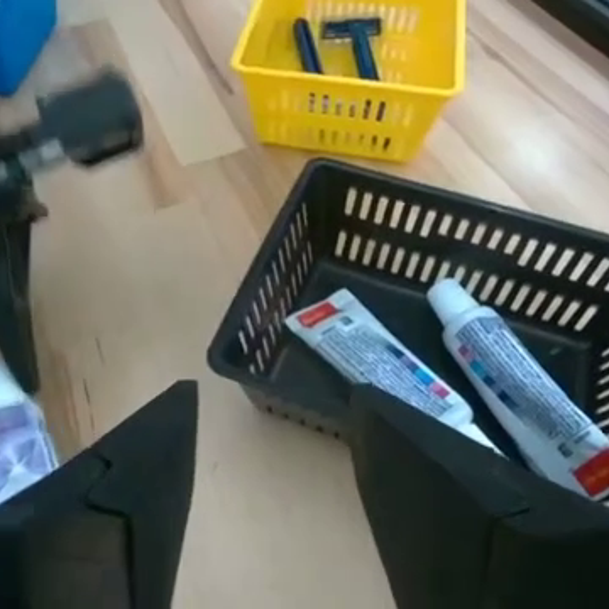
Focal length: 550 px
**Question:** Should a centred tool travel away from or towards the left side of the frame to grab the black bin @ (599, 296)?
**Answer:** Away from

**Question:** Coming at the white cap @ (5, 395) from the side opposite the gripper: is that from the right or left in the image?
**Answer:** Left

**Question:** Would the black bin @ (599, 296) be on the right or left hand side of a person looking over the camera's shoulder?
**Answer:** Right

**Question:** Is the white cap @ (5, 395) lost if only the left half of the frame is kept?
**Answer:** No

